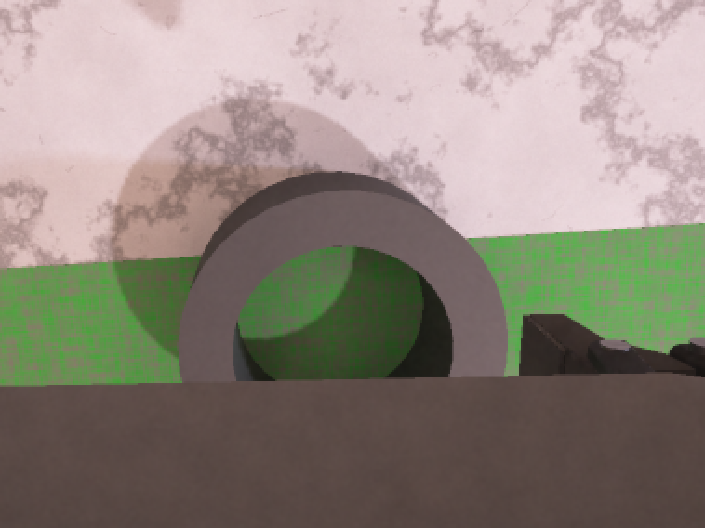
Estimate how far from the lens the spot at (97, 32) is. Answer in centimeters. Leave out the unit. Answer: 25.9
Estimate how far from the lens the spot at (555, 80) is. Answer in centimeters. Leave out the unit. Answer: 28.6
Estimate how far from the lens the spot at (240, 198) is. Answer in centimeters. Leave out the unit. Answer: 28.2
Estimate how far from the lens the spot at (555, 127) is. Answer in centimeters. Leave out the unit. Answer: 29.0
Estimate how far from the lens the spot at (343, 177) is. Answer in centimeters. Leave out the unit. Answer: 26.7
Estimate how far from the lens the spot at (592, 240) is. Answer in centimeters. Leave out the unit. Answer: 30.3
